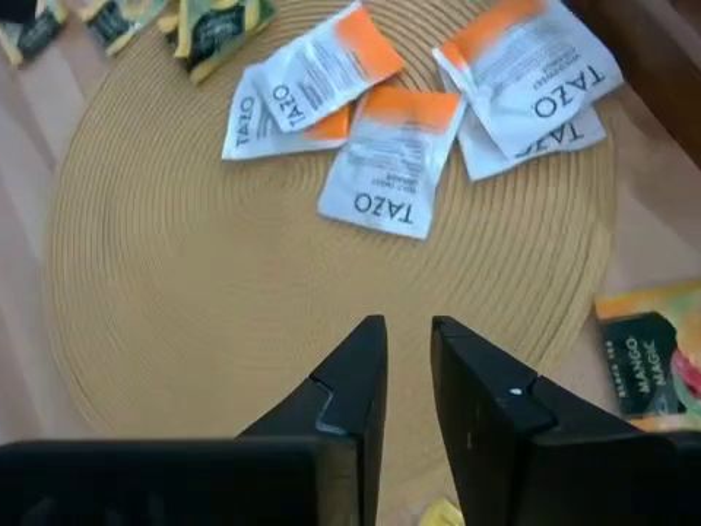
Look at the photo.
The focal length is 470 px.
From the camera, how far is the spot at pixel <91, 262>? Tell me briefly. In this image, the depth of the spot at pixel <91, 262> is roughly 32.6 cm.
From the camera, how far is the spot at pixel <158, 403>? Tell me briefly. In this image, the depth of the spot at pixel <158, 403> is roughly 28.2 cm.
From the camera, how far is the spot at pixel <678, 196>? Tell me briefly. In this image, the depth of the spot at pixel <678, 196> is roughly 21.1 cm.
From the camera, how far is the spot at pixel <154, 56>? Tell me briefly. In this image, the depth of the spot at pixel <154, 56> is roughly 35.0 cm.
From the camera, how far is the spot at pixel <673, 285>? Tell me briefly. In this image, the depth of the spot at pixel <673, 285> is roughly 20.2 cm.
From the camera, how far is the spot at pixel <557, 417>? Tell me briefly. In this image, the depth of the spot at pixel <557, 417> is roughly 6.2 cm.
I want to know how far the spot at pixel <221, 377> is from the camera. Tell me briefly. The distance between the lens and the spot at pixel <221, 377> is 27.1 cm.
